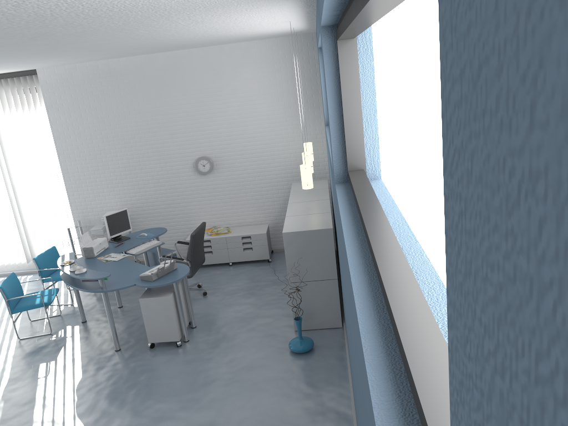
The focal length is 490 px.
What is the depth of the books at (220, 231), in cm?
757.0
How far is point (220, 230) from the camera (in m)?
7.549
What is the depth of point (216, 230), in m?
7.556
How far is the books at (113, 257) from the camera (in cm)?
616.0
